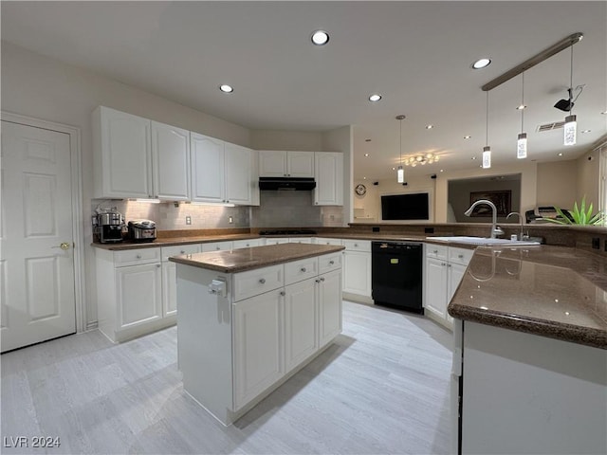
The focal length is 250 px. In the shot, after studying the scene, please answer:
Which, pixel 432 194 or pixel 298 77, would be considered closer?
pixel 298 77

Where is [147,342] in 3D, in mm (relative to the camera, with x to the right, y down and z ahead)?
(-1455, 1075, 2311)

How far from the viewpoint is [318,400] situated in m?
1.57

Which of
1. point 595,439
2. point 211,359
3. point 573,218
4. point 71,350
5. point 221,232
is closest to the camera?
point 595,439

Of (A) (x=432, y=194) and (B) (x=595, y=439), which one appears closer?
(B) (x=595, y=439)

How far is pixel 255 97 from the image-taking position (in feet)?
10.2

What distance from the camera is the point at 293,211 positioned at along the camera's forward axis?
4312 millimetres

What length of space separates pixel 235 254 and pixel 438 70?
2697 mm

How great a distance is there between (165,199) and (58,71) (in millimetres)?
1479

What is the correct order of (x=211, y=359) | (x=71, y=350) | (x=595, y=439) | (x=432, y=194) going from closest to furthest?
(x=595, y=439), (x=211, y=359), (x=71, y=350), (x=432, y=194)

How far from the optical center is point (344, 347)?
2215 millimetres

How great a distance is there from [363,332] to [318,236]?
5.11 feet

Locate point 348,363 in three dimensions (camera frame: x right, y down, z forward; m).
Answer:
(0.36, 1.08, 1.97)

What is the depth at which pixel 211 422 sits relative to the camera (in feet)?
4.62

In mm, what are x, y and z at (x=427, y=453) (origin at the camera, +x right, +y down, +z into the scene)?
(608, 1110, 1216)

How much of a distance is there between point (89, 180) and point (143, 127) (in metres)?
0.77

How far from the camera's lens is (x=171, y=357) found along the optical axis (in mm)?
2059

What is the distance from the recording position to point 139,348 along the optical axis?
2209mm

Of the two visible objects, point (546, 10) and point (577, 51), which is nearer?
point (546, 10)

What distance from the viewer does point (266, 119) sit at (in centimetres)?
386

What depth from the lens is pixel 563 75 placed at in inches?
102

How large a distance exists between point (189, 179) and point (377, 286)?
2751 mm

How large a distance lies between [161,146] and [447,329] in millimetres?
3672
